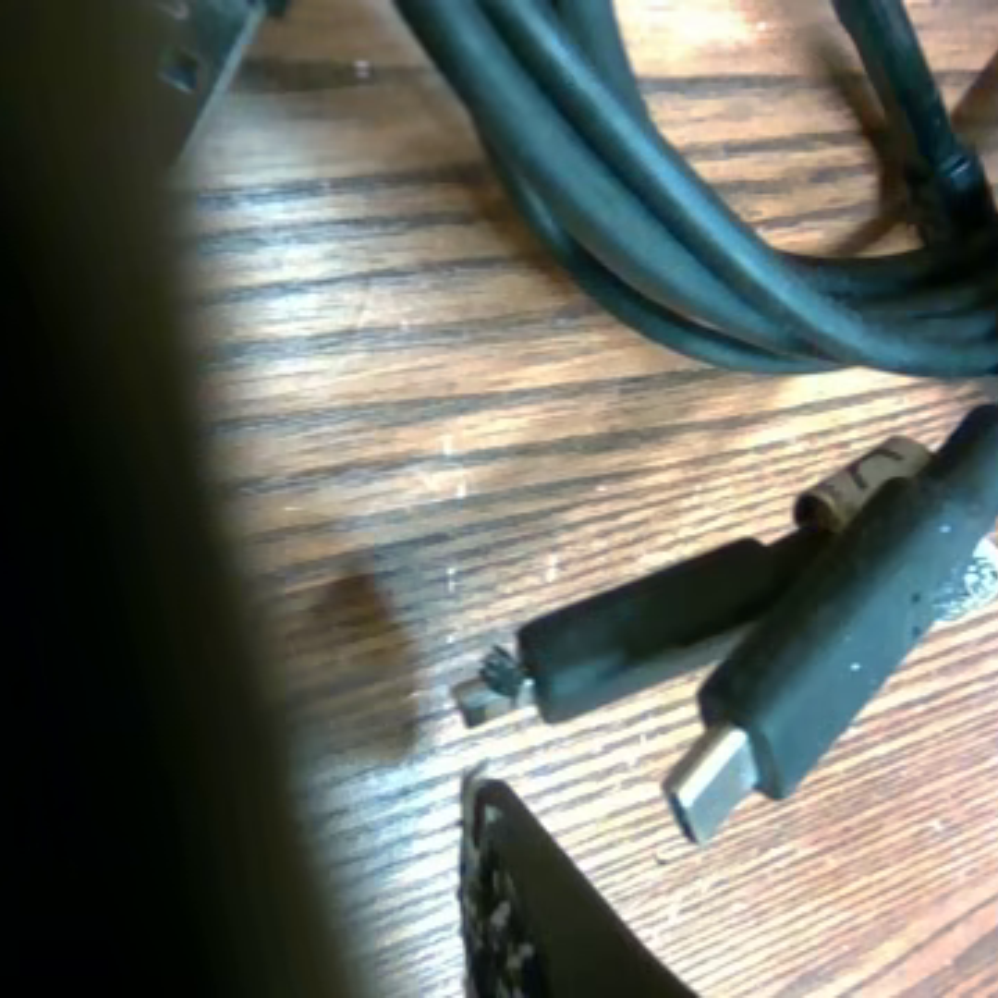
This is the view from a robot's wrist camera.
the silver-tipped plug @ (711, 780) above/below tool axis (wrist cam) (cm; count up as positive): +2.5
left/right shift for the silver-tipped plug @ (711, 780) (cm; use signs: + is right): +2.5
